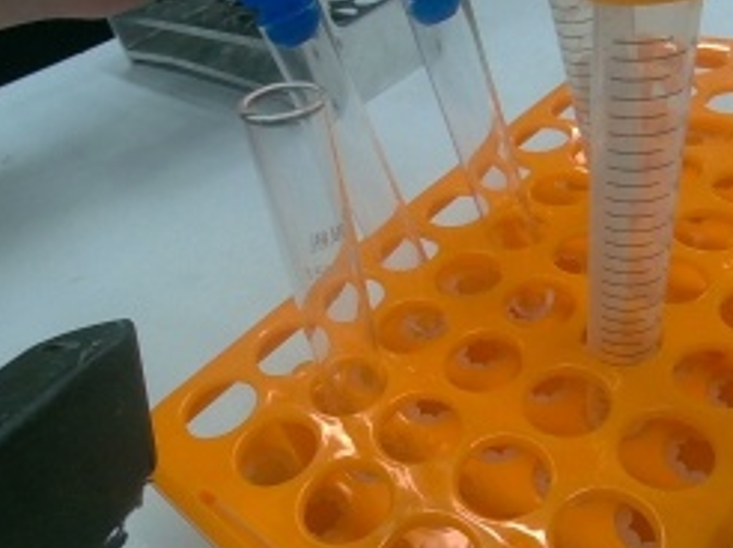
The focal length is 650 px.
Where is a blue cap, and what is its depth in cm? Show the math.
Pixel: (281, 25)
Edge pixels: (257, 17), (320, 17)
Size in the image = 320 - 257 = 63 px
Actual size ≈ 1.3 cm
Distance from the camera = focal length × actual size / size in the image = 650 × 1.3 / 63 = 13.4 cm
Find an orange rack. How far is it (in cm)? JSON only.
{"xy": [496, 531], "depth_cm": 12.0}
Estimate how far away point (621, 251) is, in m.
0.127
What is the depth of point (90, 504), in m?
0.075
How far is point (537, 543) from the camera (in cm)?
11.7
